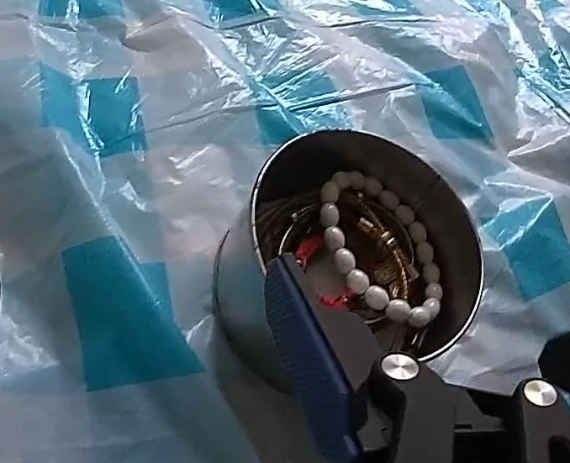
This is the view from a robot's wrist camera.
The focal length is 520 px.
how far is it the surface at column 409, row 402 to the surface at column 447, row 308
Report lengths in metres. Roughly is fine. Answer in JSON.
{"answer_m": 0.13}
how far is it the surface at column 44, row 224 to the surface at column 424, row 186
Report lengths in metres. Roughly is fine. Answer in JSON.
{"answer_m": 0.16}
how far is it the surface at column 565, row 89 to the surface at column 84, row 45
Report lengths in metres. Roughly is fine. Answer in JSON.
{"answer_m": 0.33}
